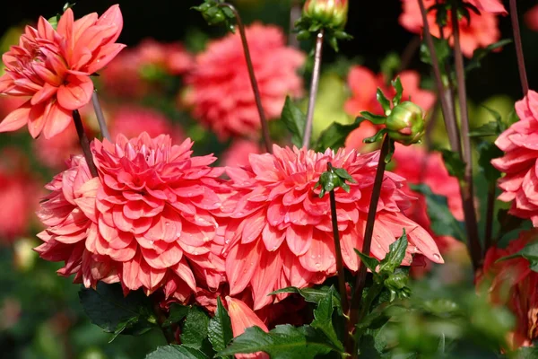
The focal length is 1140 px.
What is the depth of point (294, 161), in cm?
70.4
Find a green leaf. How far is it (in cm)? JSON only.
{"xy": [117, 310], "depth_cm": 72.4}
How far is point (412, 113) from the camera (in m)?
0.62
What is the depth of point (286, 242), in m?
0.68
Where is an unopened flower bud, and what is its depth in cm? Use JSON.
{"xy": [406, 123], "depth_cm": 62.1}
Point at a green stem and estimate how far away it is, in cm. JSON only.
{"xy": [314, 88], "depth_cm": 86.9}
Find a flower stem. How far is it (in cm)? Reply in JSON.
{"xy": [467, 148], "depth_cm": 86.6}
